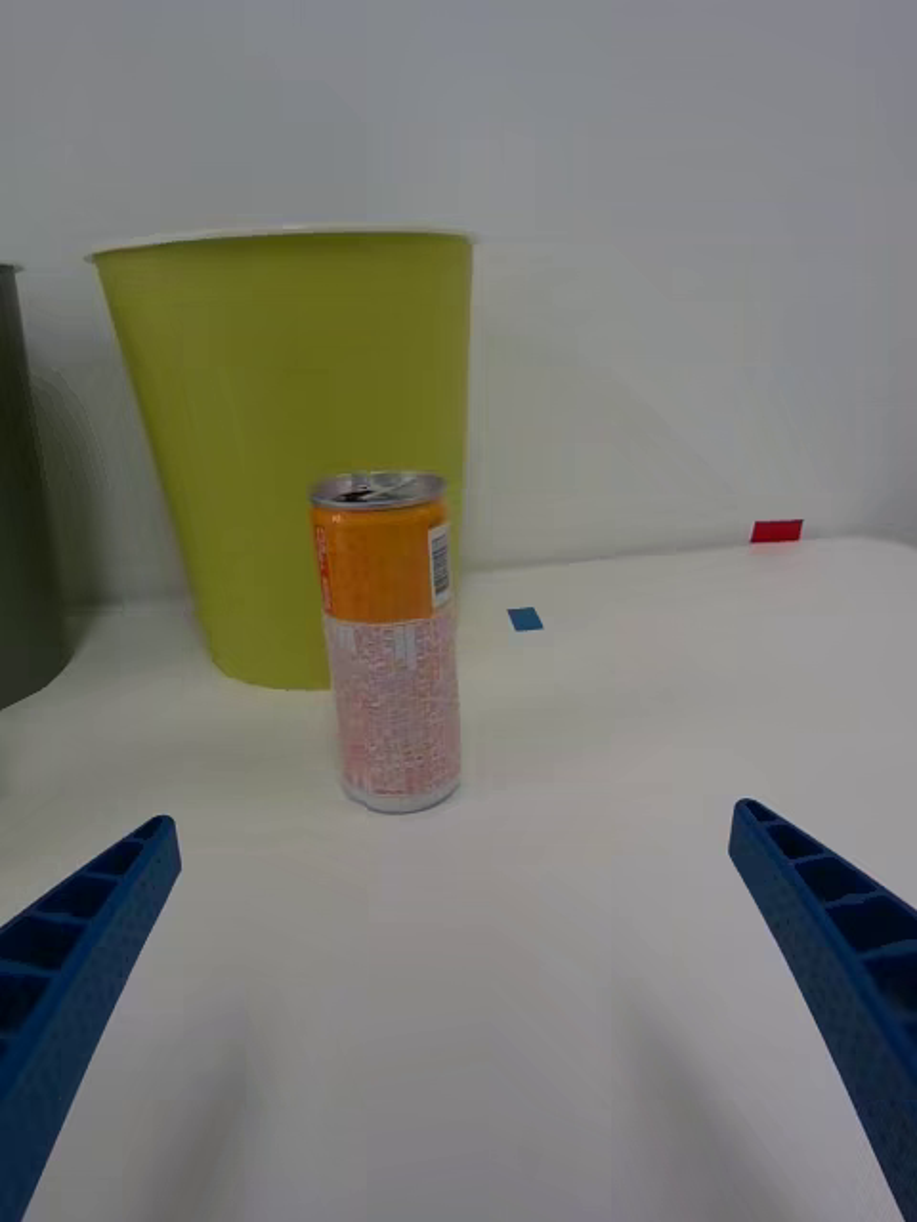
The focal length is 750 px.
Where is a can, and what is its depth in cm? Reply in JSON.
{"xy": [383, 558], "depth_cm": 26.6}
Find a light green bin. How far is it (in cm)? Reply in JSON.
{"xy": [239, 379], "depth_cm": 33.9}
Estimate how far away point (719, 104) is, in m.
0.476
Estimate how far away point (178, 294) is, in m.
0.325
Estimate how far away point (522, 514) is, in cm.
58.0
